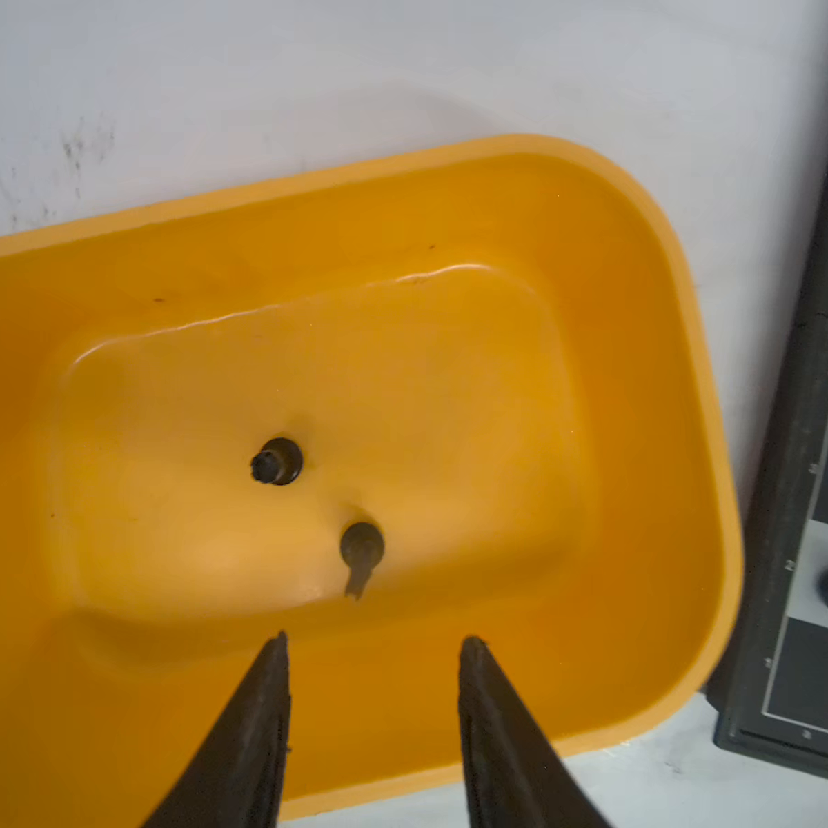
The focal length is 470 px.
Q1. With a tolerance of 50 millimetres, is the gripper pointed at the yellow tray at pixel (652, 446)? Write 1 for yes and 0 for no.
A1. 0

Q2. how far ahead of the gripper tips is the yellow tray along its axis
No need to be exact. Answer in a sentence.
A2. I'd say 68 millimetres.

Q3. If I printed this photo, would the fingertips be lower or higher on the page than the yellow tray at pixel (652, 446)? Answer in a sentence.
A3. The fingertips are lower in the photo.

